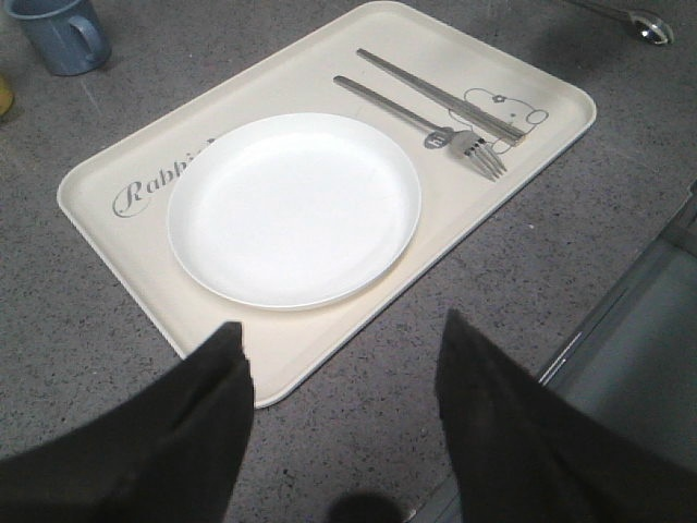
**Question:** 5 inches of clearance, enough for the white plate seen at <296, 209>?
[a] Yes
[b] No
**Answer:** b

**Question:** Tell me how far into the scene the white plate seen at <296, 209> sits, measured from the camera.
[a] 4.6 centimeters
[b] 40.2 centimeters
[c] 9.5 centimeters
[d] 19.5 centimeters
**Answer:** b

